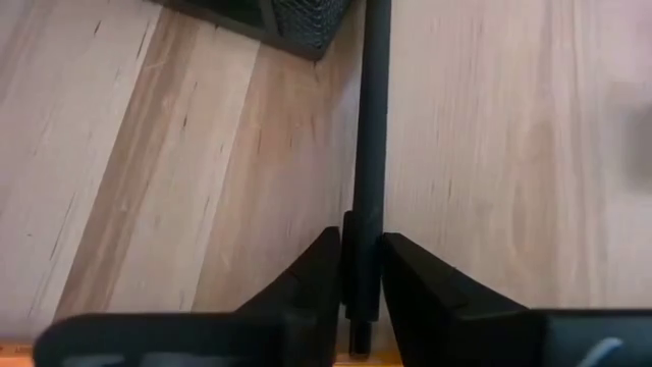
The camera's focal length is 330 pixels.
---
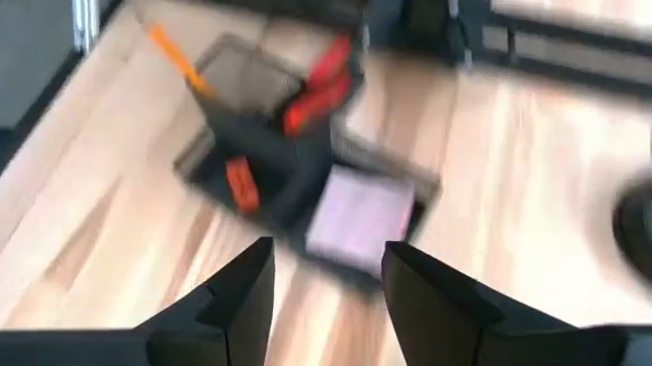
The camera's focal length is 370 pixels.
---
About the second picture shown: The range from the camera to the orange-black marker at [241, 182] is 13 inches.
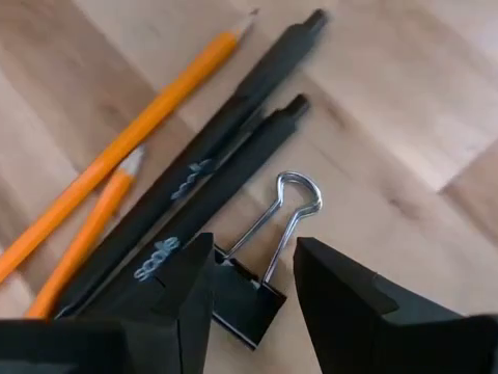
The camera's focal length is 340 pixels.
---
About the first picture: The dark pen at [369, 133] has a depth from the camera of 3 inches.
